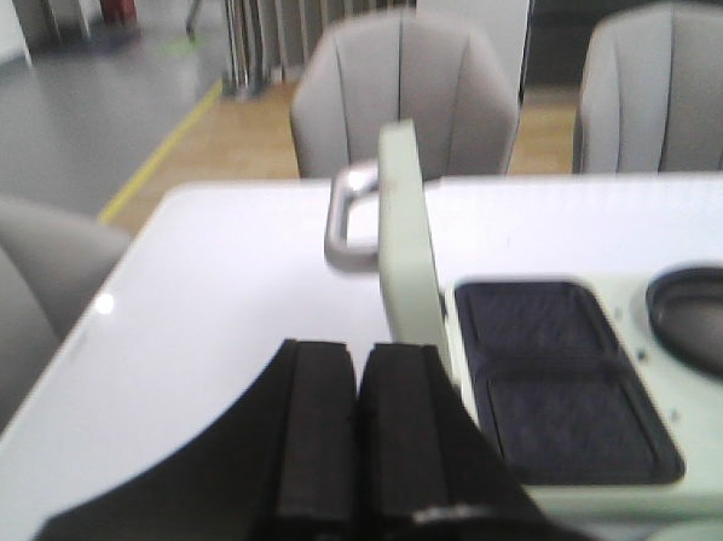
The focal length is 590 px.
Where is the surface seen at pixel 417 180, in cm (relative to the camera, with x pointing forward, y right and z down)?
(41.4, 3.9, -6.3)

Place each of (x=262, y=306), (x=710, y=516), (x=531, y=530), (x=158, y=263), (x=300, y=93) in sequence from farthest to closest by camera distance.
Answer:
(x=300, y=93) → (x=158, y=263) → (x=262, y=306) → (x=710, y=516) → (x=531, y=530)

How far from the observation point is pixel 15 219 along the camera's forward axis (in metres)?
0.73

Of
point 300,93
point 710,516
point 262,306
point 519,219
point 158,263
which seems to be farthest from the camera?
point 300,93

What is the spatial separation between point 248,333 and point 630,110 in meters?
1.03

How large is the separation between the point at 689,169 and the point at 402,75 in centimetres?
68.7

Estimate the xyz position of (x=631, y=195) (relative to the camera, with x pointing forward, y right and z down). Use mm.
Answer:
(876, 398, -112)

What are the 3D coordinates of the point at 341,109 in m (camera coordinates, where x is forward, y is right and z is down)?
(1.315, -0.045, -0.361)

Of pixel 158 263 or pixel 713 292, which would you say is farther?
pixel 158 263

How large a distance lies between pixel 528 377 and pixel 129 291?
0.48 metres

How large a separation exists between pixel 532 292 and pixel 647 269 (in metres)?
0.20

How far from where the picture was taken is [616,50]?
124.2 cm

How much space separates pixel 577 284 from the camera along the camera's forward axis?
602 millimetres

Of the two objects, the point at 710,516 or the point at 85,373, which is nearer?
the point at 710,516

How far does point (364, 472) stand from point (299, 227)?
0.77 m

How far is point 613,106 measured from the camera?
4.113 ft

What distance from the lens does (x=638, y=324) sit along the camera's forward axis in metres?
0.55

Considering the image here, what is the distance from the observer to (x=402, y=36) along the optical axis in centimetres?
129.0

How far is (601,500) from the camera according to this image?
0.41m

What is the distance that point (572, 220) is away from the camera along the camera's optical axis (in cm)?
82.2

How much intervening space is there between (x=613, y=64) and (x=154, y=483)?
137.2cm

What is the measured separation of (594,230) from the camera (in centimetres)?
79.8

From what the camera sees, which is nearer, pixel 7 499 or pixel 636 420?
pixel 636 420
